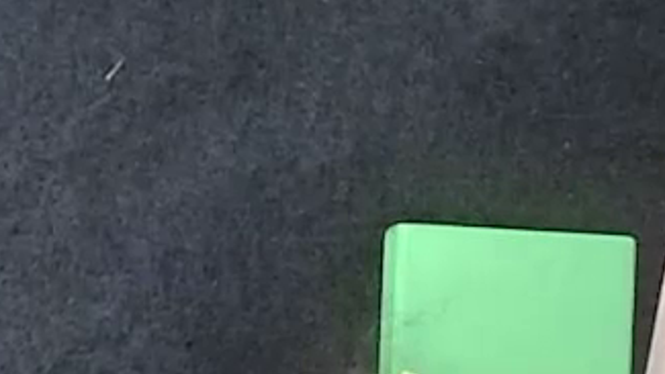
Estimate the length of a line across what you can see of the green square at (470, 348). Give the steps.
Actual size ≈ 3.5 cm
Edges: (379, 345), (633, 355)
Apparent size = √((633 − 379)² + (355 − 345)²) = 254 px
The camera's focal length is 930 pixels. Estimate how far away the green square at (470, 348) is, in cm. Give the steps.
Distance = focal length × actual size / apparent size = 930 × 3.5 / 254 = 12.8 cm
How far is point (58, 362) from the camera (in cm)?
13.7
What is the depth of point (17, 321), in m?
0.137
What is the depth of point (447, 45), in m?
0.140
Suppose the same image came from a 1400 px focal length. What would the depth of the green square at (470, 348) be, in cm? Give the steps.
Distance = focal length × actual size / apparent size = 1400 × 3.5 / 254 = 19.3 cm
